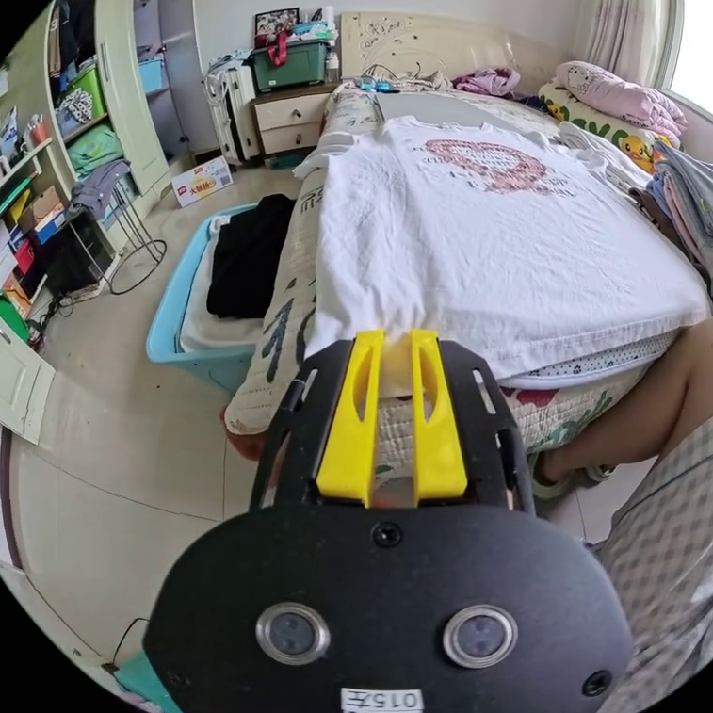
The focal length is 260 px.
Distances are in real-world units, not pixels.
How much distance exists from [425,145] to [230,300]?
18.67 inches

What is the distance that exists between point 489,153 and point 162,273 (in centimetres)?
126.1

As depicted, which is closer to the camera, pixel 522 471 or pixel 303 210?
pixel 522 471

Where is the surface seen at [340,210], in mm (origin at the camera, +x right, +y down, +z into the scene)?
(-21, -158, 261)

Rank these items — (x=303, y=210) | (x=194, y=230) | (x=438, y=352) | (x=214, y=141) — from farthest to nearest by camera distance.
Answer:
(x=214, y=141), (x=194, y=230), (x=303, y=210), (x=438, y=352)

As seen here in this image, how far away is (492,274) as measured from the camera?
0.597 ft

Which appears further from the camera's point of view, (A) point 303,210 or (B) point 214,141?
(B) point 214,141

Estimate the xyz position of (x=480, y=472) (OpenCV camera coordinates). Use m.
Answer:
(0.032, 0.032, 0.062)

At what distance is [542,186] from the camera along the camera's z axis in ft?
0.877

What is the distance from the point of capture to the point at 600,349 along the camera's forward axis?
15.3 centimetres

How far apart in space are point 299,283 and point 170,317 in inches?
18.94

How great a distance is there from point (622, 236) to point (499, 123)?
63.3cm

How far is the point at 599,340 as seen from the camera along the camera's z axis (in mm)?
151

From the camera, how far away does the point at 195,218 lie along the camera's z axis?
1.169m

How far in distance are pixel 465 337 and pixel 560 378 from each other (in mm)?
85

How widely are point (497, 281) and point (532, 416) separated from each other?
0.361 feet

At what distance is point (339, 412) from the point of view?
8.5 cm

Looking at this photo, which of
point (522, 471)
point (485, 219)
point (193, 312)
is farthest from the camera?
point (193, 312)

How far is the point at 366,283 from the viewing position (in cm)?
18.6

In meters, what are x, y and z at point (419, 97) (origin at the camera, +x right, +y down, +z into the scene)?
(0.238, -1.135, 0.780)

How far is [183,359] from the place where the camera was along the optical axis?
43.1 cm

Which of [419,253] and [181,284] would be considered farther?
[181,284]

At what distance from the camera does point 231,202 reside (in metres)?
1.206
